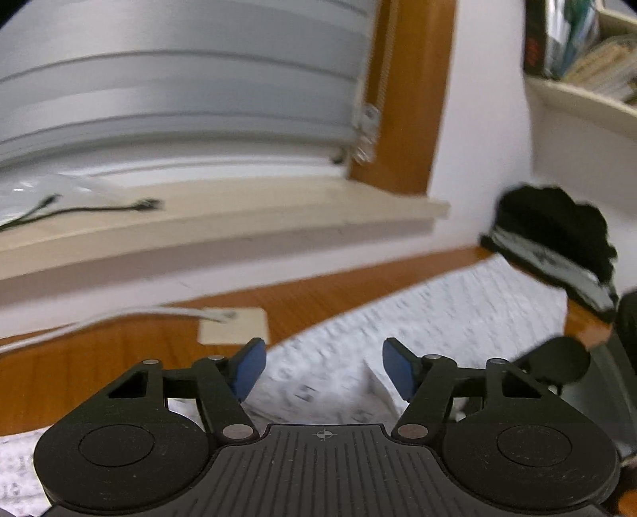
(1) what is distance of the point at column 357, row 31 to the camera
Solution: It's 322 mm away.
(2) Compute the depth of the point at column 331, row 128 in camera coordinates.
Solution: Depth: 383 mm.
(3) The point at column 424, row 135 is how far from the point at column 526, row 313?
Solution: My estimate is 304 mm.
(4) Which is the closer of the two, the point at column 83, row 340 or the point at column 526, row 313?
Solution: The point at column 83, row 340 is closer to the camera.
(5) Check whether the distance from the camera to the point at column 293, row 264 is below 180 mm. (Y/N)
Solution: N.
